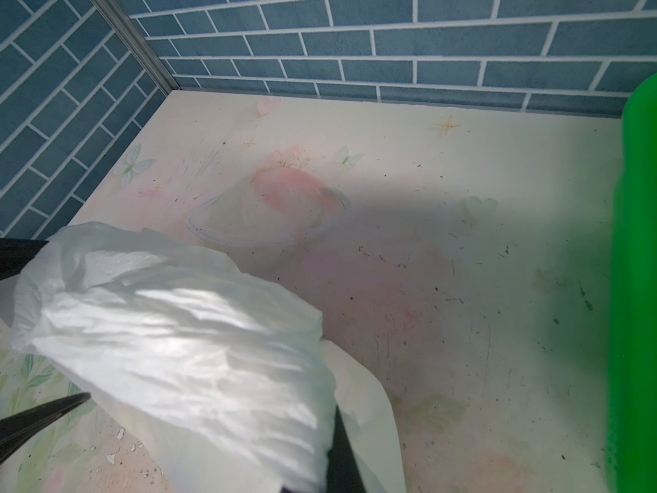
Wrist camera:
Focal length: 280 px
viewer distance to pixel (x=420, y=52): 40.7 cm
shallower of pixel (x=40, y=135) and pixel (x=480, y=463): Pixel (x=480, y=463)
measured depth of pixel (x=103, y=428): 33.3 cm
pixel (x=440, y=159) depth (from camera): 38.5 cm
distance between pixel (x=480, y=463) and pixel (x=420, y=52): 46.3 cm
